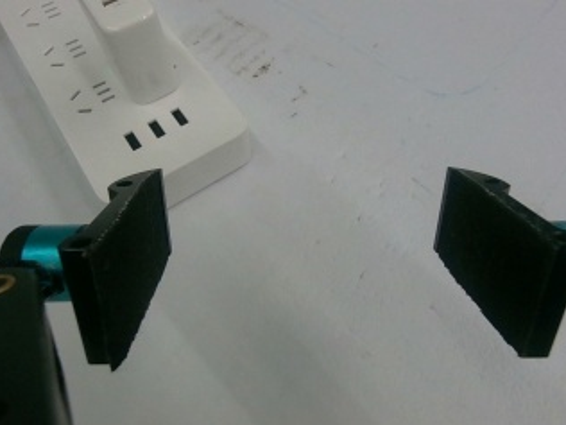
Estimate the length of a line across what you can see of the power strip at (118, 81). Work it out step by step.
Real size ~ 8.5 cm
Edges: (54, 118), (183, 45)
Size in pixels = sqrt((183 - 54)**2 + (118 - 45)**2) = 148 px
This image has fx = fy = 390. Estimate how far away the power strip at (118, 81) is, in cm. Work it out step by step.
Depth = focal length * real size / size in pixels = 390 * 8.5 / 148 = 22.4 cm
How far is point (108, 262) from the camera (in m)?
0.08
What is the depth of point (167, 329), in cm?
19.0
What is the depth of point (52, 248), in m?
0.08
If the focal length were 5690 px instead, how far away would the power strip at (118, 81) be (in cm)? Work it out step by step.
Depth = focal length * real size / size in pixels = 5690 * 8.5 / 148 = 326.8 cm
